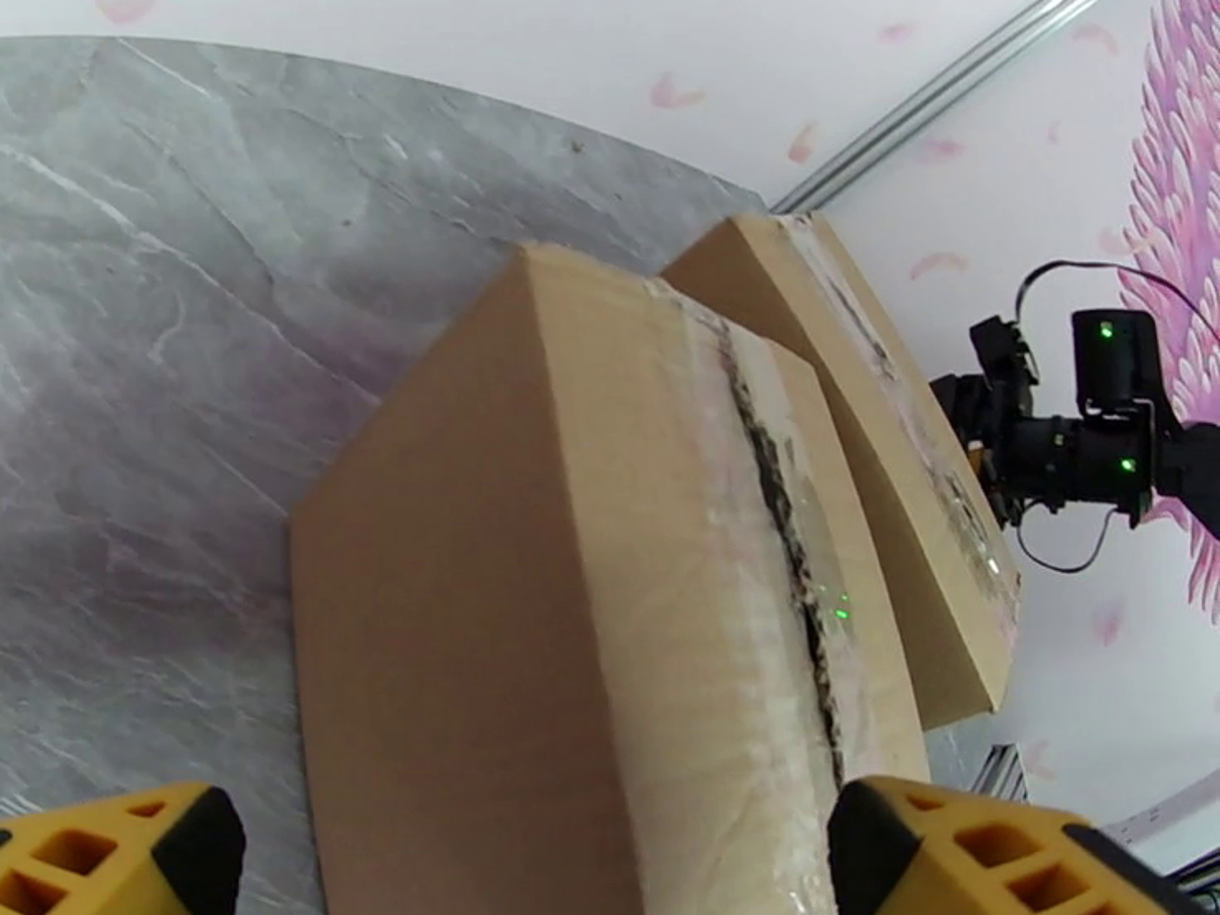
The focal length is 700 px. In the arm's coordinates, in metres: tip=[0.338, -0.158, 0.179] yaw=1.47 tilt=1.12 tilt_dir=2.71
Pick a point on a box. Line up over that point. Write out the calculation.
Box: pixel (779, 274)
Going straight down, the gripper lands at: (270, 826)
Error right in the image ≈ 0.113 m
Error up in the image ≈ 0.190 m
Image right, in the arm's axes = (cos(yaw), sin(yaw)) = (cos(1.47), sin(1.47)) = (0.101, 0.995)
Image up, in the arm's axes = (-sin(yaw), cos(yaw)) = (-0.995, 0.101)
Move = error right × image right + error up × image up = 0.113 × (0.101, 0.995) + 0.190 × (-0.995, 0.101) = (-0.178, 0.132) m
New position = tip + move = (0.338, -0.158) + (-0.178, 0.132) = (0.160, -0.026) m
Length of the move = √((-0.178)² + 0.132²) = 0.222 m
Already lined up (within 0.02 m)? 0.222 ≥ 0.02, so no
